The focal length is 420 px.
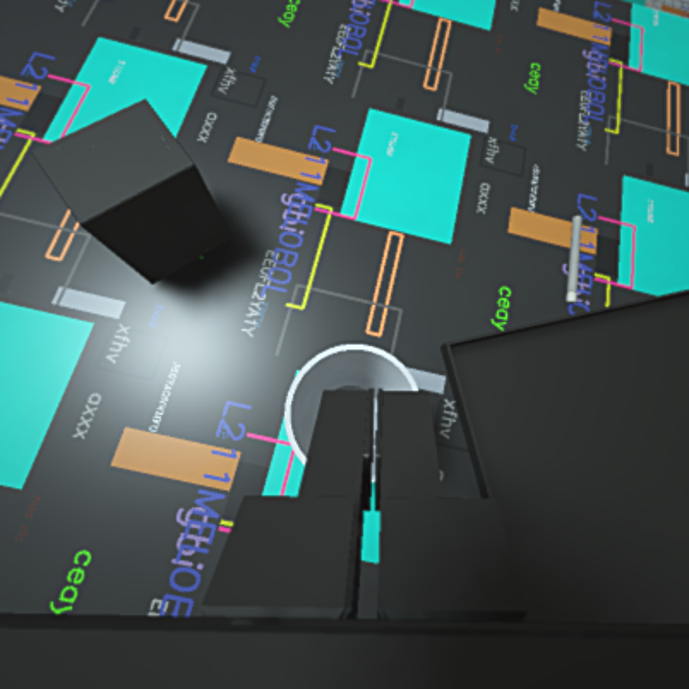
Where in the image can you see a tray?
[669,463]

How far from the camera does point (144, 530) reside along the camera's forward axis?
1.018ft

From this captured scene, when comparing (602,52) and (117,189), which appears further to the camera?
(602,52)

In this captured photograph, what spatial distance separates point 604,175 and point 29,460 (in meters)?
0.531

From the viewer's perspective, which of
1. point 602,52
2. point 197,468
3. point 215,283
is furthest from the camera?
point 602,52

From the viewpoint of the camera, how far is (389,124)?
0.382 m

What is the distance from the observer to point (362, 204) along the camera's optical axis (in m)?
0.364

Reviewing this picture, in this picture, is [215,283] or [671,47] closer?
[215,283]

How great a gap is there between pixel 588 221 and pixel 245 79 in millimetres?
349

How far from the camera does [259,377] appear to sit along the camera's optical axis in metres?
0.332

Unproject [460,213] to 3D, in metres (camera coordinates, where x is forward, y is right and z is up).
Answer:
(0.364, 0.106, 0.121)

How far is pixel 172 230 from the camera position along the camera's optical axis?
30.0cm

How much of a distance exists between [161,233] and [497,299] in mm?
265

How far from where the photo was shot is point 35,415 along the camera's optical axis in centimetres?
32.5

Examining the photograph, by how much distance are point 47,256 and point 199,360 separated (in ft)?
0.484

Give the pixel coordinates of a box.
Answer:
[136, 191]

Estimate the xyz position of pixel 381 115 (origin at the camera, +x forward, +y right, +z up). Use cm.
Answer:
(38.3, 3.6, 22.0)

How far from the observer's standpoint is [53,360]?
33.3 centimetres

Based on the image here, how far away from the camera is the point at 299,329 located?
340mm

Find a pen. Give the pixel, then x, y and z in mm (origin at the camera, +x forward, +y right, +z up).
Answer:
[575,257], at (349, 206, 78)
